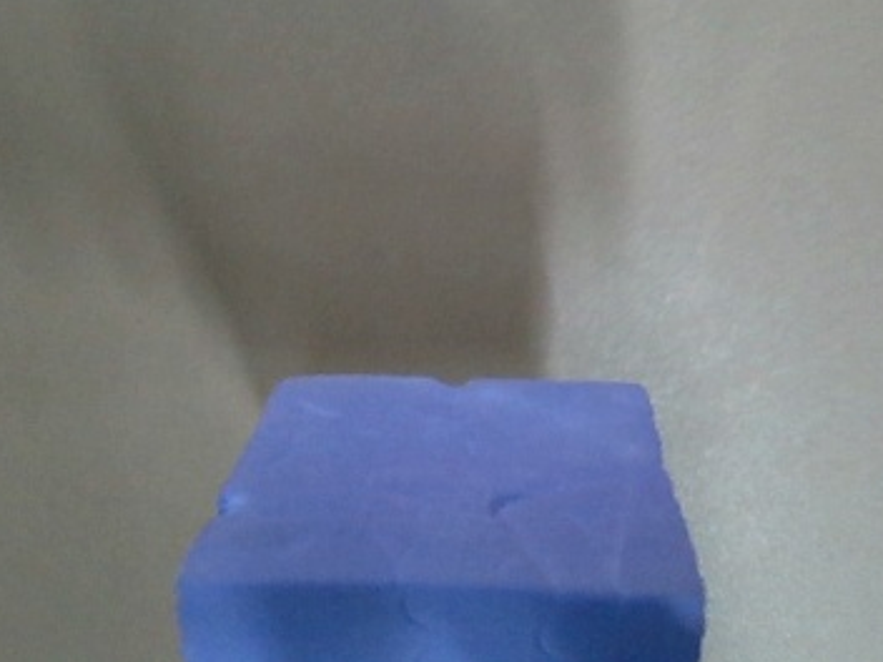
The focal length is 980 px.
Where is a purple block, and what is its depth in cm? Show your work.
Position in the image: (445, 593)
Edges: (184, 635), (701, 635)
Size in pixels = 701 − 184 = 517 px
Real size ≈ 5.9 cm
Depth = focal length × real size / size in pixels = 980 × 5.9 / 517 = 11.2 cm
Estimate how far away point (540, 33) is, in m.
0.190
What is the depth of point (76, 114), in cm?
19.2
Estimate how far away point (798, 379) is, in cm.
22.0
